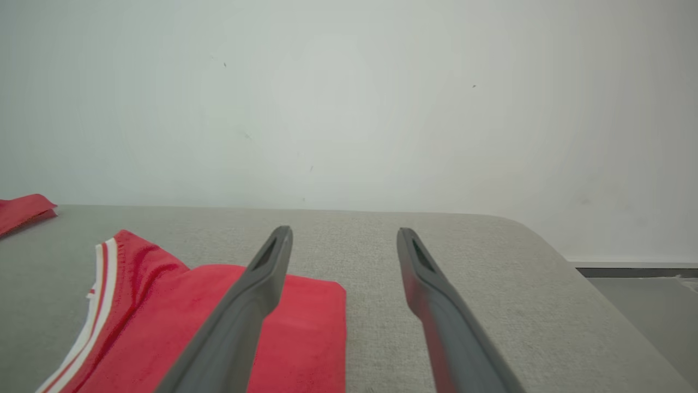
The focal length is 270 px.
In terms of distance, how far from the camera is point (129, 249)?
23.5 cm

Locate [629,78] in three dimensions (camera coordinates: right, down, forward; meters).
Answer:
(0.625, -0.262, 0.564)

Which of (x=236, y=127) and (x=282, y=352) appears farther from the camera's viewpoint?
(x=236, y=127)

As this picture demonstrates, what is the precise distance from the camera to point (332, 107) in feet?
2.05

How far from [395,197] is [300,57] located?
409mm

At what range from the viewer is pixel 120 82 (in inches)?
24.67

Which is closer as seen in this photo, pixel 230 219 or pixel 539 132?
pixel 230 219

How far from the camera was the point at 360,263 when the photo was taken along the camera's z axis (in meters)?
0.33

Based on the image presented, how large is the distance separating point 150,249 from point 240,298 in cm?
23.5

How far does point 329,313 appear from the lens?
234 mm

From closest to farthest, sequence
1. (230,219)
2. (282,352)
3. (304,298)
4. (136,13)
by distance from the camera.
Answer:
1. (282,352)
2. (304,298)
3. (230,219)
4. (136,13)

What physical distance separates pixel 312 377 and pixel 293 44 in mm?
600

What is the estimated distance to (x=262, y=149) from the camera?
2.239ft

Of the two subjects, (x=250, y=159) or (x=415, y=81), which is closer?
(x=415, y=81)

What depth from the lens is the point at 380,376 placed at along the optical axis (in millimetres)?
212

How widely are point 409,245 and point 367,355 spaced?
0.18 metres

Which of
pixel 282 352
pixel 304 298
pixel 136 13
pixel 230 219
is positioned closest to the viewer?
pixel 282 352

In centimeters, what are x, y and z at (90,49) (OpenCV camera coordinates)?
(-60.0, -34.2, 59.6)

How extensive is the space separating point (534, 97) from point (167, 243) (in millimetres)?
762

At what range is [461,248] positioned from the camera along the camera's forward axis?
37.0 cm

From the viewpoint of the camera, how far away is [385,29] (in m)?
0.55

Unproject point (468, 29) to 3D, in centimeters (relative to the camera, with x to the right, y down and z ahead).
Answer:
(24.6, -34.0, 53.9)

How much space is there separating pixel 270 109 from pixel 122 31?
1.198ft
